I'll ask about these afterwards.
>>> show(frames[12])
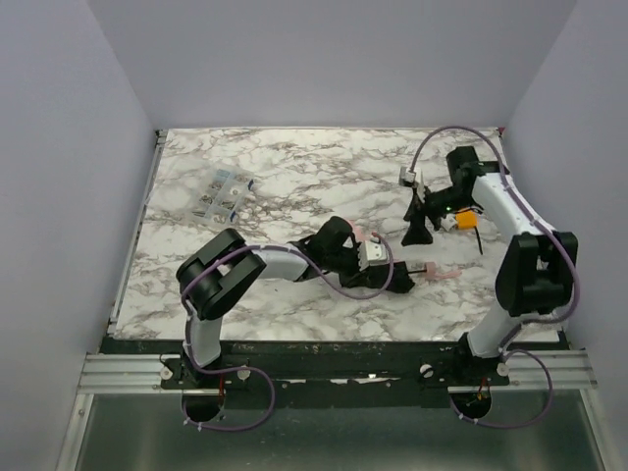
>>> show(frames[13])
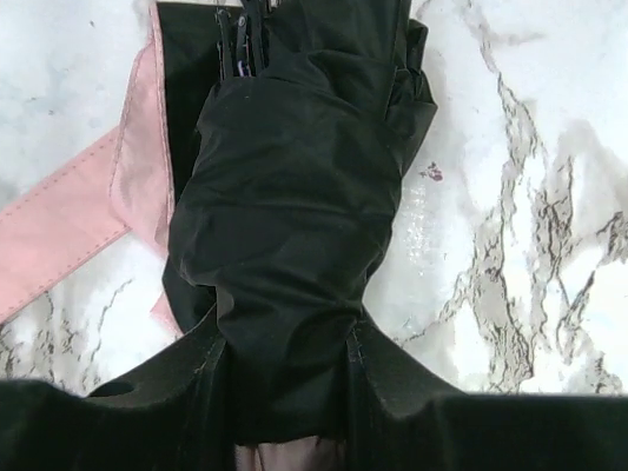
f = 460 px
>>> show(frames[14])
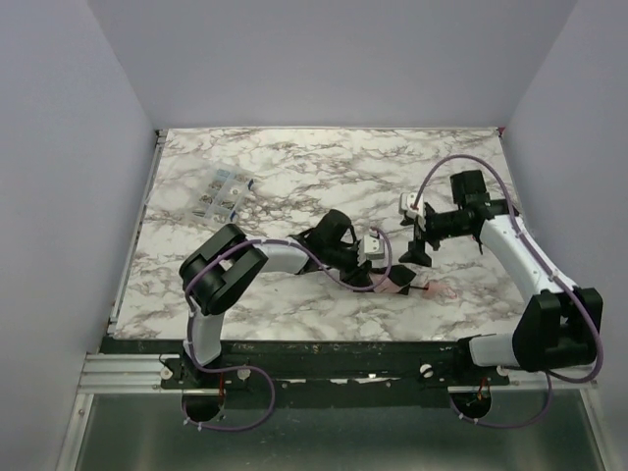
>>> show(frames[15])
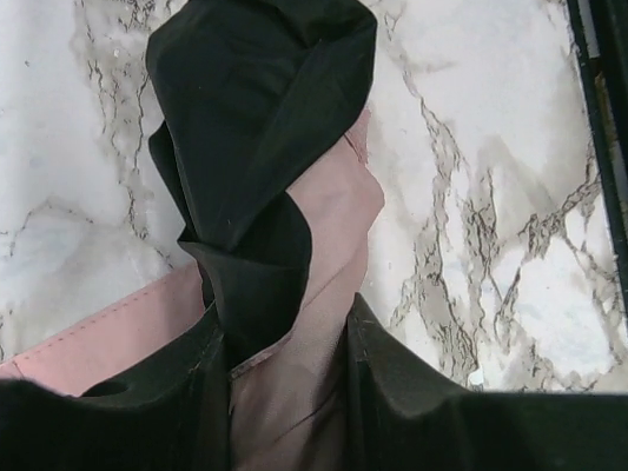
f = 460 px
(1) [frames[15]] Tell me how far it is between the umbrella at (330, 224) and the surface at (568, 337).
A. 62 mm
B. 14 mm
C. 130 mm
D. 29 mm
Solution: C
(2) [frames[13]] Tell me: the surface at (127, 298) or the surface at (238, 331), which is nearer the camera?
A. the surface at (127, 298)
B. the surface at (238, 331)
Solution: B
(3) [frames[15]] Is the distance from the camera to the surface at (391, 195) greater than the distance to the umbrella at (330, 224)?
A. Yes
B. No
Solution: A
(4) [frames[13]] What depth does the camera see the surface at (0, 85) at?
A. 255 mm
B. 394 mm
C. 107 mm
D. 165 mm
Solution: D
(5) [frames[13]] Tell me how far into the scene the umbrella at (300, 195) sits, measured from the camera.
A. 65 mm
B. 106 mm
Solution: B
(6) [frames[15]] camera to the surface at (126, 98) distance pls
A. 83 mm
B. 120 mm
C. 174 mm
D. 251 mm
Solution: C
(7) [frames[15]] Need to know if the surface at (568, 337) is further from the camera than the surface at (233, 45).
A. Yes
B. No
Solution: A
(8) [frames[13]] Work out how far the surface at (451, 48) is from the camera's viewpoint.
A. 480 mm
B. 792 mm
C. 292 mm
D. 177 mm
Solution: D
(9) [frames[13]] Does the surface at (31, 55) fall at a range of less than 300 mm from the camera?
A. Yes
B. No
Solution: A
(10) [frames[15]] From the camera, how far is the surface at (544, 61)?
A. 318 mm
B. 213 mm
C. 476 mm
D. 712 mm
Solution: B
